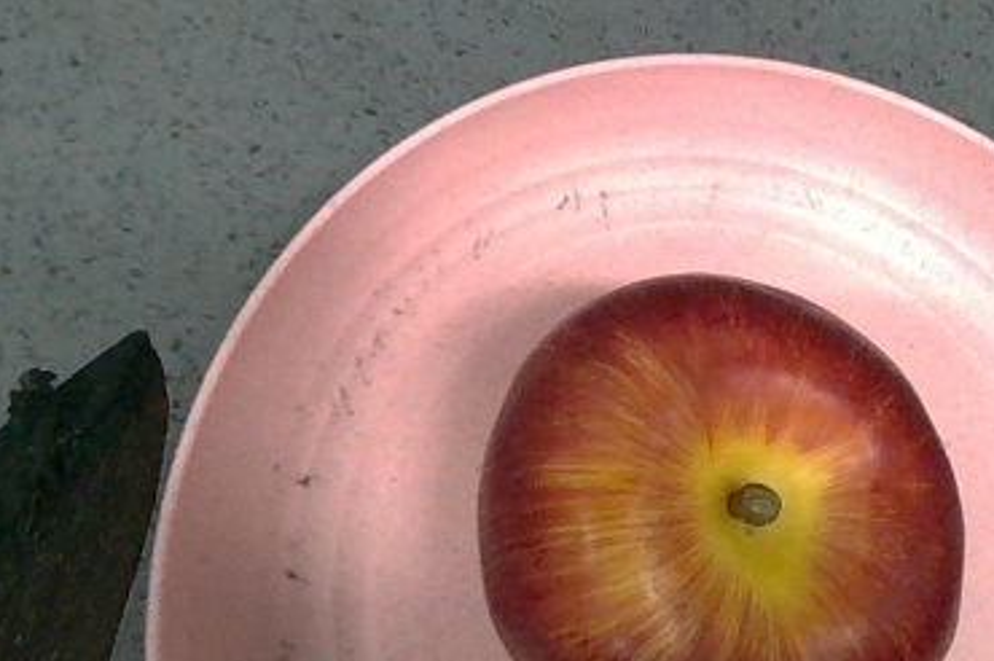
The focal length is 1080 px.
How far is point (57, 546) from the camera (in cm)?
8.0
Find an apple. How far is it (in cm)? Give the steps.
Position in the image: (721, 522)
Edges: (479, 529), (960, 529)
Apparent size = 960 − 479 = 481 px
True size ≈ 7.3 cm
Depth = focal length × true size / apparent size = 1080 × 7.3 / 481 = 16.4 cm
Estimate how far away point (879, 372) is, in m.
0.17
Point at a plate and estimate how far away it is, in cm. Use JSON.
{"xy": [396, 412], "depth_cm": 22.1}
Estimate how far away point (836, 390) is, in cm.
16.2
